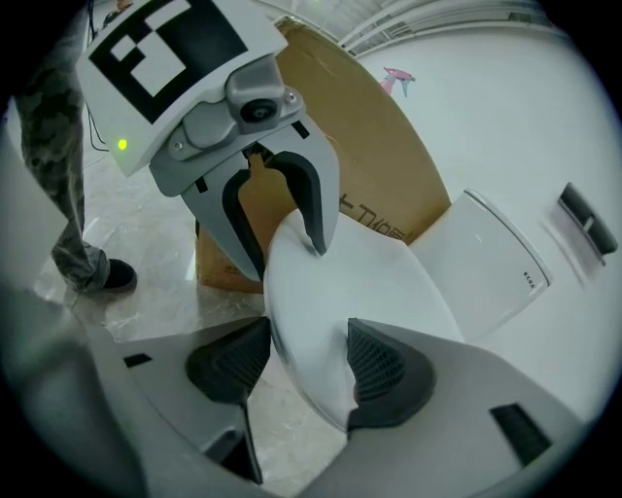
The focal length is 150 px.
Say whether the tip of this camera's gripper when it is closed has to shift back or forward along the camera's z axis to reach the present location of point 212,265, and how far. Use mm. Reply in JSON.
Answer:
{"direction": "forward", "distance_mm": 287}

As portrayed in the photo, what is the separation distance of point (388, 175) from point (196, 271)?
648 millimetres

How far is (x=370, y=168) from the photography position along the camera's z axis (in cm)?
28.0

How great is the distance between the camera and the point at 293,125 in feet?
0.287

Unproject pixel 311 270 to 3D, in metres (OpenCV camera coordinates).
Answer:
(0.001, 0.022, 0.147)

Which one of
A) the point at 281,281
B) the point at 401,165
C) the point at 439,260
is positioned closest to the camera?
the point at 281,281

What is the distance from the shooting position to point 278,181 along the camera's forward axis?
0.872ft

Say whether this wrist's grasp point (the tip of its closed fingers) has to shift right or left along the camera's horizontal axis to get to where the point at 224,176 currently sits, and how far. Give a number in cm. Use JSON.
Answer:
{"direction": "left", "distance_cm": 4.8}

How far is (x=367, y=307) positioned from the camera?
0.434 ft

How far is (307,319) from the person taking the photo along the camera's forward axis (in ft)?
0.334

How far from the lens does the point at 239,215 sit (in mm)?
105

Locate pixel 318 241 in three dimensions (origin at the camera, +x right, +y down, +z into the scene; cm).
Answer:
(0.7, -0.8, 14.4)

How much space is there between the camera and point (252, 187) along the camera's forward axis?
261mm

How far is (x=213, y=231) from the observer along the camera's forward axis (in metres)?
0.091

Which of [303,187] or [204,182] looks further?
[303,187]

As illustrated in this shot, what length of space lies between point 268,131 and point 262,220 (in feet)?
0.826

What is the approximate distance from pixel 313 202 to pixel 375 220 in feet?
1.078

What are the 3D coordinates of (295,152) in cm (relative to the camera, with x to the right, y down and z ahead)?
(-1.1, -7.1, 9.6)

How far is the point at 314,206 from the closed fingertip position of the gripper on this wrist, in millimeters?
92

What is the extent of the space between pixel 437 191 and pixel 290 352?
21.33 inches

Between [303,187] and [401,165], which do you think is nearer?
[303,187]

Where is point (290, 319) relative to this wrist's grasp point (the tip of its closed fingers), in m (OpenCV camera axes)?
(-0.007, -0.004, -0.009)

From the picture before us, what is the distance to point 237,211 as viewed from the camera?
0.102 m

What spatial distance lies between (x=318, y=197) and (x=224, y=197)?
0.072 m

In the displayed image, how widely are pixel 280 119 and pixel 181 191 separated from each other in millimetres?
77

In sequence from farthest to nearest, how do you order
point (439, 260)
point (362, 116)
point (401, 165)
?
point (439, 260) > point (401, 165) > point (362, 116)

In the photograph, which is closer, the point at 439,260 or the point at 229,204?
the point at 229,204
